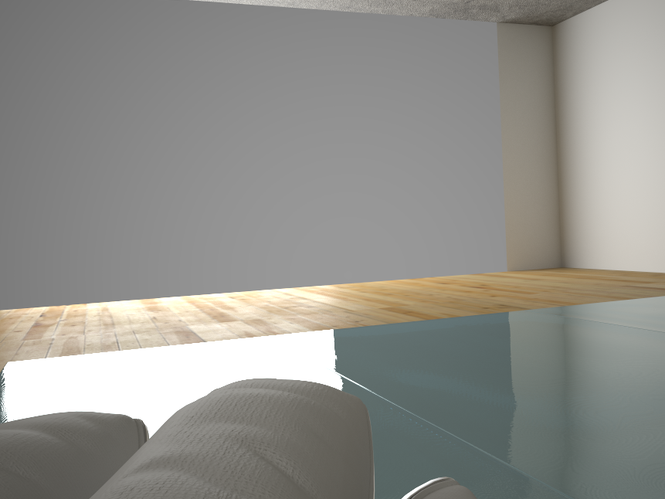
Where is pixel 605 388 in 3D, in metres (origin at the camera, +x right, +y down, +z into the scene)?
(0.78, 0.39, 1.93)

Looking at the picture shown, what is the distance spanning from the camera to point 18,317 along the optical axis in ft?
15.2

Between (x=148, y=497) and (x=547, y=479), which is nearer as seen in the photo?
(x=148, y=497)

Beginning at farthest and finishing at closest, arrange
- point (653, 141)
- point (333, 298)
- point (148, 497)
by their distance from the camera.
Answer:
point (653, 141) → point (333, 298) → point (148, 497)

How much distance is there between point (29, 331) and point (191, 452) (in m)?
3.95

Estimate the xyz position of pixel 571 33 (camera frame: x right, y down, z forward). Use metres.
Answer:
(2.33, -2.10, 6.61)

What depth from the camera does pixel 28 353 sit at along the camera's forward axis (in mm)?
3095

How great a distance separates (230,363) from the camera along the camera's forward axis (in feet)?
8.53

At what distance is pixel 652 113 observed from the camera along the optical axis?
5.71 meters

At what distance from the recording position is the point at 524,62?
6773mm

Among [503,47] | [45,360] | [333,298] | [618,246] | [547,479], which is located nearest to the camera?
[547,479]

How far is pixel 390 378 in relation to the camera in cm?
219

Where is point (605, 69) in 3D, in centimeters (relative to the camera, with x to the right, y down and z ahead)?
(250, -165, 620)

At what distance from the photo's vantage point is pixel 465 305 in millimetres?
4078

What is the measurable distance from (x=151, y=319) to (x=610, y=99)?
177 inches

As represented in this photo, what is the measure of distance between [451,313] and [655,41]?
350 centimetres

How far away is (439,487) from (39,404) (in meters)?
1.91

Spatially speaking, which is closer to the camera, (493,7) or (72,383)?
(72,383)

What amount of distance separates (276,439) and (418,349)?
2.42 meters

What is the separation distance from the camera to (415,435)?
159 centimetres

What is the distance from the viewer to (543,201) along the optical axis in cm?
686

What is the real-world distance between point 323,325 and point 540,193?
4.07 meters

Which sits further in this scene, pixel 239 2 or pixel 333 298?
pixel 239 2
